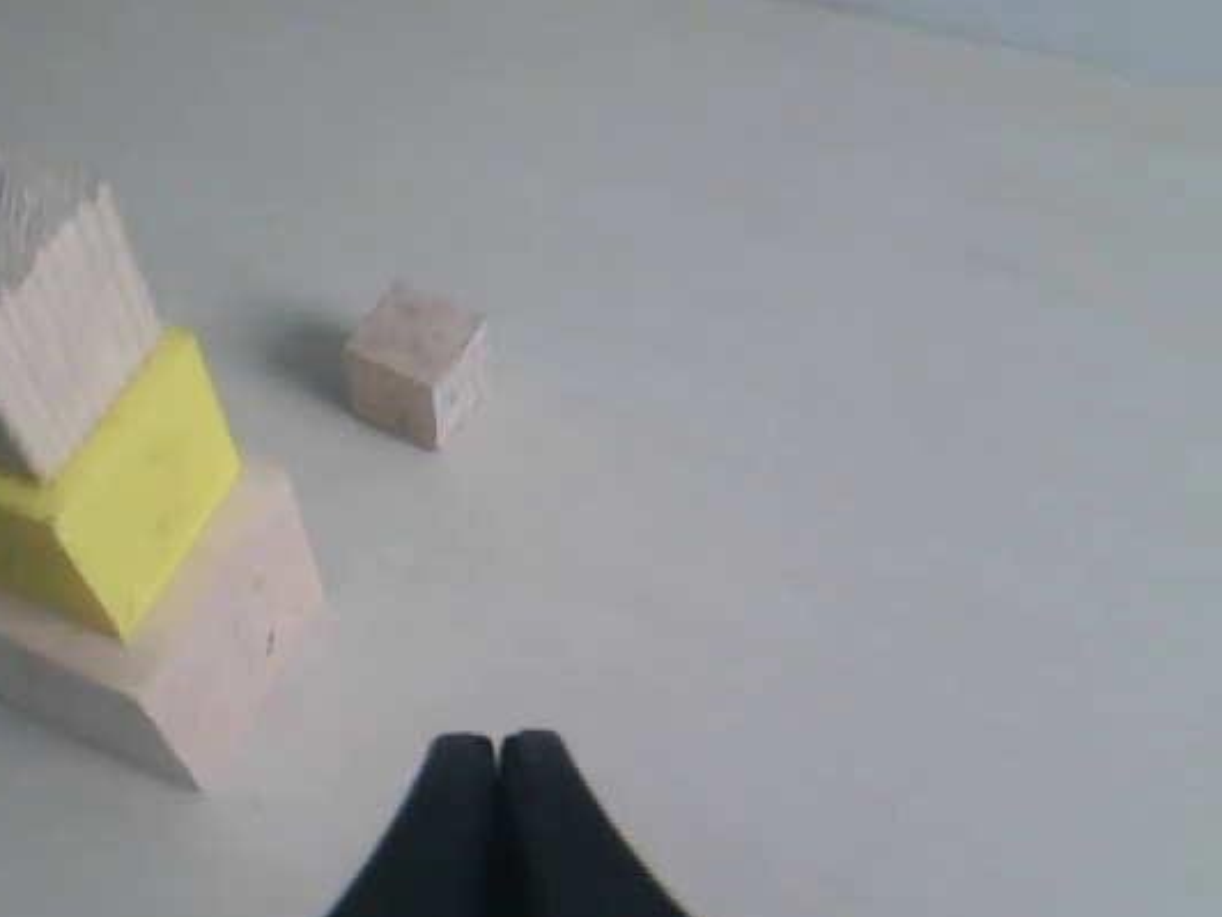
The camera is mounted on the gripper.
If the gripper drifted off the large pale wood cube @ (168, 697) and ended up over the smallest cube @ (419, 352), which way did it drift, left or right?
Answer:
right
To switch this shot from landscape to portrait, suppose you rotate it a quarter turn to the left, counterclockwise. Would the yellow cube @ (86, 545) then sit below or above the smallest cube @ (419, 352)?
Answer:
below
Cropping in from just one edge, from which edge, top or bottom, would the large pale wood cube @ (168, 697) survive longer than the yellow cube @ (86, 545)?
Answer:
top
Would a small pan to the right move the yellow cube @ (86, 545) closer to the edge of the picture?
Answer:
yes
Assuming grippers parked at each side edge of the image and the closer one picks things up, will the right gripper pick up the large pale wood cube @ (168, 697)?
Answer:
no
